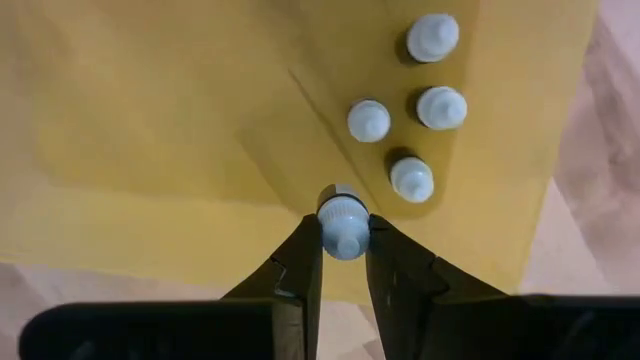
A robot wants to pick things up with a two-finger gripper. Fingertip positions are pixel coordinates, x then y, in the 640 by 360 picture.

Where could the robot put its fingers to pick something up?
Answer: [[335, 128], [393, 104]]

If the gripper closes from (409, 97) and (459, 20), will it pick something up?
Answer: No

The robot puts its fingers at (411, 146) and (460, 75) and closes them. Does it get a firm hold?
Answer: Yes

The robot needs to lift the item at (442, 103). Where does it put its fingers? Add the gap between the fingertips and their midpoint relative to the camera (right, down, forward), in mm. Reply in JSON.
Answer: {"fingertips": [[427, 142], [434, 69]], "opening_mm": 33, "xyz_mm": [53, -34, 153]}

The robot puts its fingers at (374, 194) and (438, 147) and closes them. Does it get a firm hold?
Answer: Yes

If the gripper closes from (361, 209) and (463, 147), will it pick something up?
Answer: Yes

